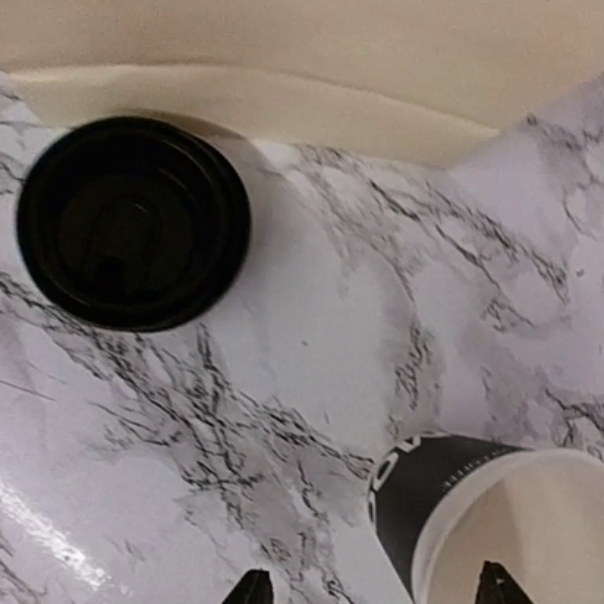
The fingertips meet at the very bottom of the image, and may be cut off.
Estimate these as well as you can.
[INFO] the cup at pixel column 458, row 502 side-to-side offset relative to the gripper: Right by 1.0 inches.
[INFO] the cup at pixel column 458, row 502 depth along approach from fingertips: 1.9 inches.
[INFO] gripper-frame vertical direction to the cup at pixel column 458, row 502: Down.
